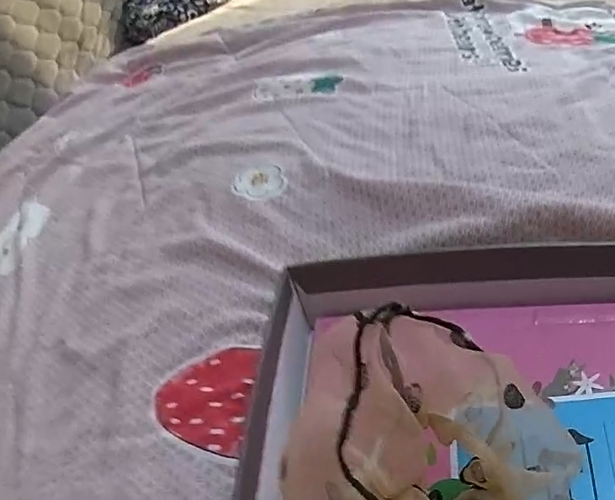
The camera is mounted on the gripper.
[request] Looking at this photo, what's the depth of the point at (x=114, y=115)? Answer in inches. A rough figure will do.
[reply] Around 20 in.
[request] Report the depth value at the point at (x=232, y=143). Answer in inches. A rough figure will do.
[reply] Around 15 in.
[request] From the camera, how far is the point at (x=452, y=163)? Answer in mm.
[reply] Around 296 mm.
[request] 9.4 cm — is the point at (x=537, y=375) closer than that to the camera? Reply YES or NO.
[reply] NO.
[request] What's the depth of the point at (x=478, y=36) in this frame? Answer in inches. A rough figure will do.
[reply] Around 18 in.
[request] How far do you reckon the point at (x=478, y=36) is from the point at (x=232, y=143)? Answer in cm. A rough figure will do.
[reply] Around 27 cm.
